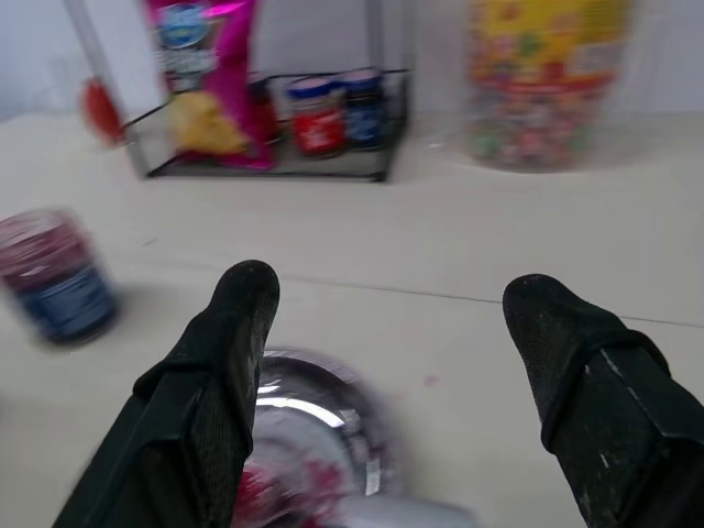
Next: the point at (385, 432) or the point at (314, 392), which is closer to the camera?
the point at (385, 432)
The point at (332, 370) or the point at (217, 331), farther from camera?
the point at (332, 370)
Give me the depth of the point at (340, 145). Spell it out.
fifty centimetres
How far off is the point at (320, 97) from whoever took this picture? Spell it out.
forty-seven centimetres
